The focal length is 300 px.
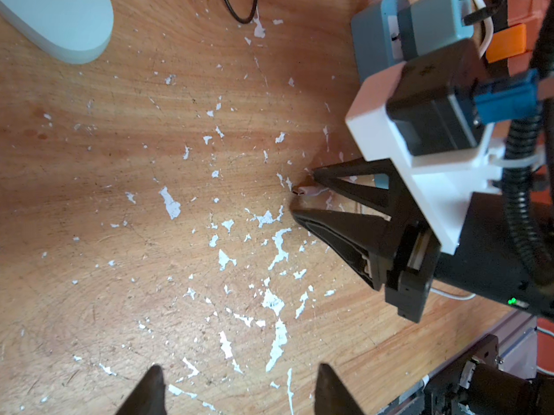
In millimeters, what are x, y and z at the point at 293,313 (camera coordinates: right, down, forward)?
(13, 84, 251)

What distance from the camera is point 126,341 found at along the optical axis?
167mm

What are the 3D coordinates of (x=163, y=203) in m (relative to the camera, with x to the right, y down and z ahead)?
(-0.073, -0.002, 0.180)

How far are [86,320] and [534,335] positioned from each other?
0.791m

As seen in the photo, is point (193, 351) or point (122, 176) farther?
point (193, 351)

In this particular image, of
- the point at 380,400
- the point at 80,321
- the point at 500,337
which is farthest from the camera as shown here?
the point at 500,337

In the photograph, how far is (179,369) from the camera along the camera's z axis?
0.189 meters

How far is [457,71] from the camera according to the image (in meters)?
0.126

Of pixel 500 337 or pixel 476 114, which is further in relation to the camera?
pixel 500 337

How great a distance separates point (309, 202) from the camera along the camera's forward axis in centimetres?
26.1

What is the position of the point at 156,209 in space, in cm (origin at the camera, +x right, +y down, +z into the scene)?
(-7.6, 0.1, 17.8)

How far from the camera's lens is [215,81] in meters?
0.202

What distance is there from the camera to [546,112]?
0.385ft

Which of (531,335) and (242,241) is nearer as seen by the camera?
(242,241)

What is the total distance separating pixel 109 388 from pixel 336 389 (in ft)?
0.490

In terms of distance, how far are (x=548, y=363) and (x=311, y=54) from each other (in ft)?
2.436

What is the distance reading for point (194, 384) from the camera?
19.6cm

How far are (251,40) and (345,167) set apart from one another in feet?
0.376

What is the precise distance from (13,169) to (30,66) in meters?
0.050

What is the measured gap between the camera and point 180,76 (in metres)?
0.186

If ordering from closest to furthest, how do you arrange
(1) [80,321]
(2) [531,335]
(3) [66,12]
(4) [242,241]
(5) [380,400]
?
(3) [66,12] → (1) [80,321] → (4) [242,241] → (5) [380,400] → (2) [531,335]

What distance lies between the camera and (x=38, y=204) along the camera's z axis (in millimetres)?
139
